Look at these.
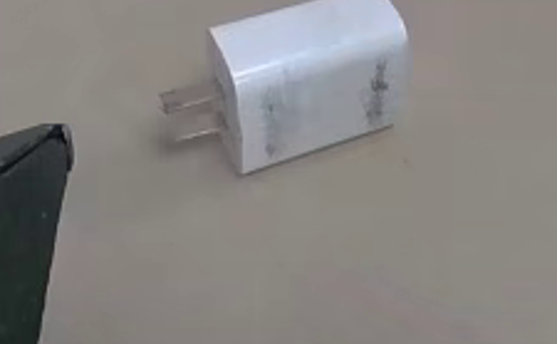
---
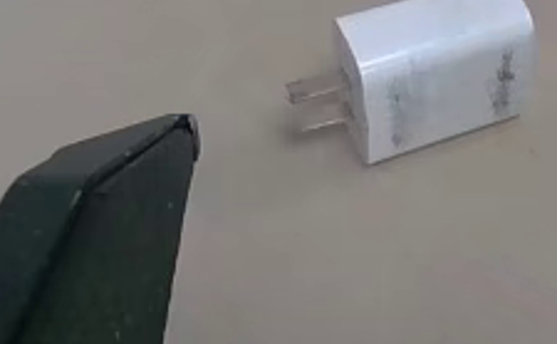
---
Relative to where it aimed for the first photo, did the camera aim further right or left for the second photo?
Left

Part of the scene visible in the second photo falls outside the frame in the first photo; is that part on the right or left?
Left

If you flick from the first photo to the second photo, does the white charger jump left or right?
Right

